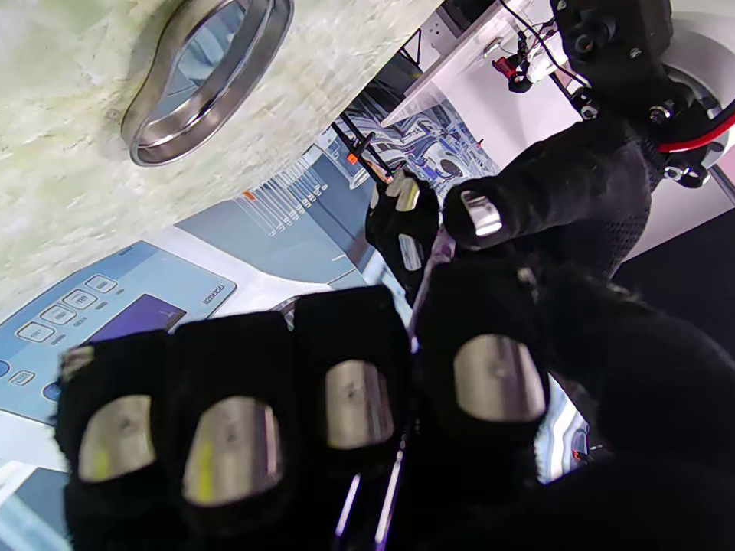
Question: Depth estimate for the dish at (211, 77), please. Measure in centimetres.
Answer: approximately 38 cm

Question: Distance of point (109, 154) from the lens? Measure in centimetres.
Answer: approximately 35 cm

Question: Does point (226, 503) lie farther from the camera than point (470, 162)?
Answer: no

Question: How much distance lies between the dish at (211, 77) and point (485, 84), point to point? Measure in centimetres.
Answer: approximately 351 cm

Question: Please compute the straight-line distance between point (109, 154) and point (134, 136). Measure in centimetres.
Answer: approximately 5 cm

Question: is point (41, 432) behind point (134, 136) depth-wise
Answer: yes

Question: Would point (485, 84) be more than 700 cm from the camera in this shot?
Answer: no

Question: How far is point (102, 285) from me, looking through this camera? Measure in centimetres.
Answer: approximately 57 cm

